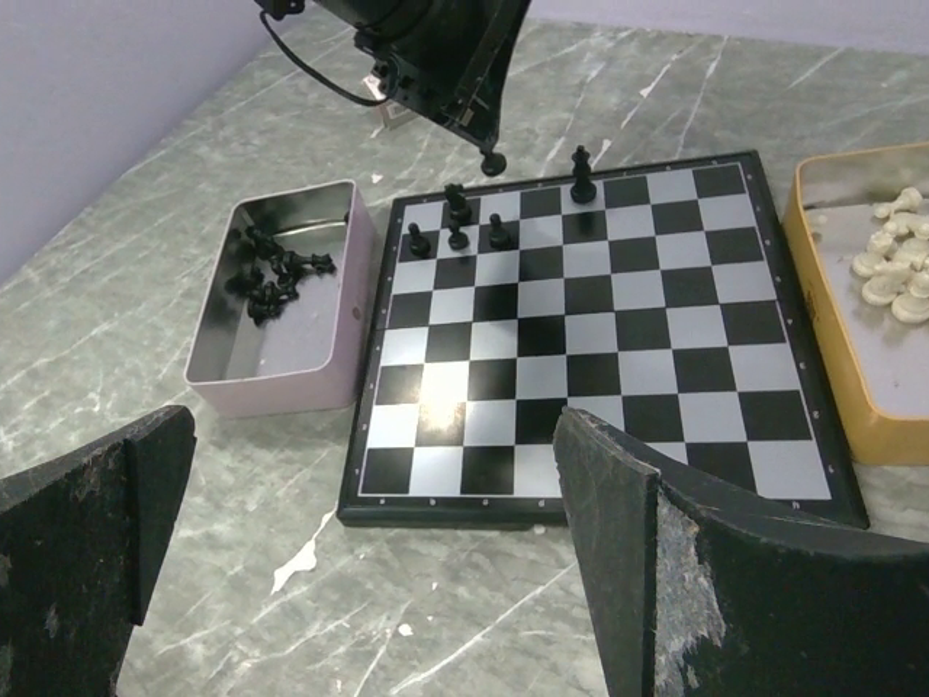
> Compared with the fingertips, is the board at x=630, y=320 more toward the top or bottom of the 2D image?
Top
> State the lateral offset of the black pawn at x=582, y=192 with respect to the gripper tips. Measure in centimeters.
Right: 14.5 centimetres
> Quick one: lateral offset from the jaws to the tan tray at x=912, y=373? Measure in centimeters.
Right: 29.7 centimetres
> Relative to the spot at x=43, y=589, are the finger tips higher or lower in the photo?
Higher
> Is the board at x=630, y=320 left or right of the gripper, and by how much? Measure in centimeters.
Right: 15.7 centimetres
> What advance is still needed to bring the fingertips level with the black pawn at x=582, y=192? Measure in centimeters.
31.3 centimetres
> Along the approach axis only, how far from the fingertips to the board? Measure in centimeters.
19.4 centimetres
